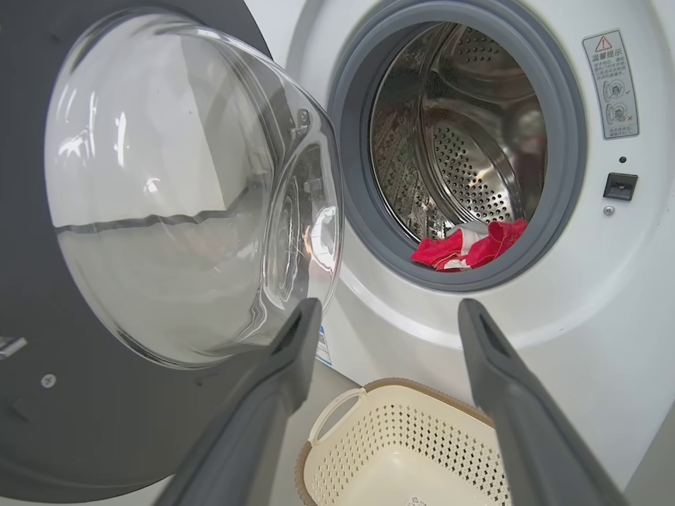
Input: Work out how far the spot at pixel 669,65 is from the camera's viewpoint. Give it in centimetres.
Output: 22.1
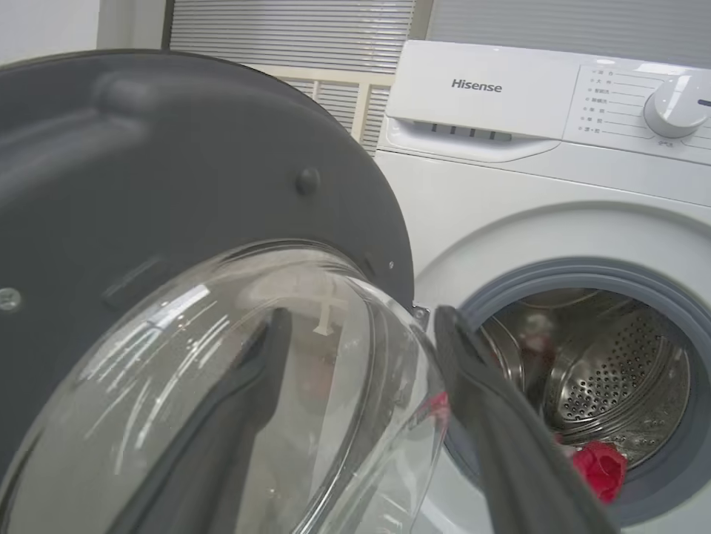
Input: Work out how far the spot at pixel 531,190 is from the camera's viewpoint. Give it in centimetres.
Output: 40.0
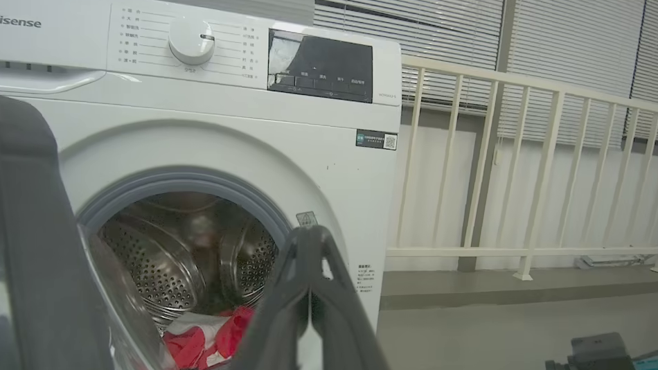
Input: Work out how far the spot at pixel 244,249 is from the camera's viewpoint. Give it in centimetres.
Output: 81.0
